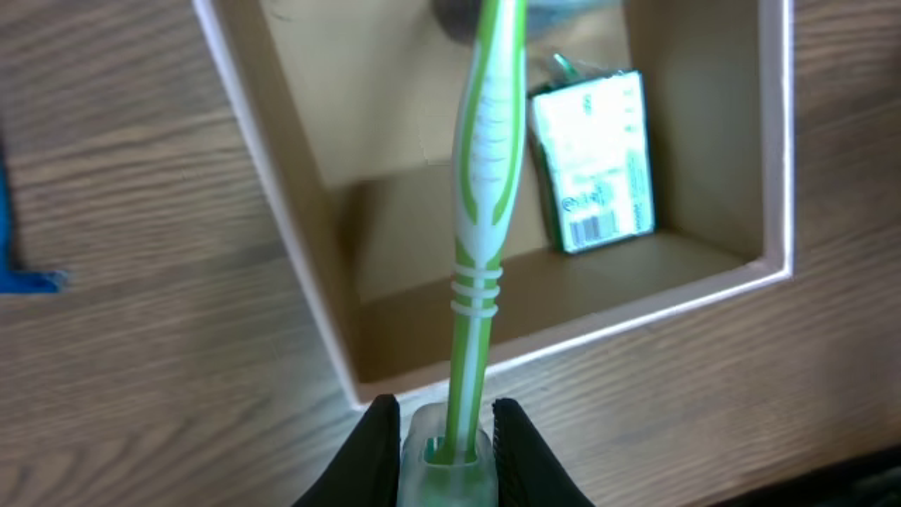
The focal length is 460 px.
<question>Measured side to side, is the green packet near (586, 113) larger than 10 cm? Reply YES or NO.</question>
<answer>NO.</answer>
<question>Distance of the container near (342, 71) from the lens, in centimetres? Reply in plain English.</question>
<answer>In this image, the depth of the container near (342, 71) is roughly 22.9 cm.</answer>
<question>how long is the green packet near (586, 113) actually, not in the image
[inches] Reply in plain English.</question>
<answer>The estimate for the length of the green packet near (586, 113) is 3.5 in.</answer>
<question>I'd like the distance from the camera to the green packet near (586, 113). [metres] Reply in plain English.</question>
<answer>The green packet near (586, 113) has a depth from the camera of 0.232 m.</answer>
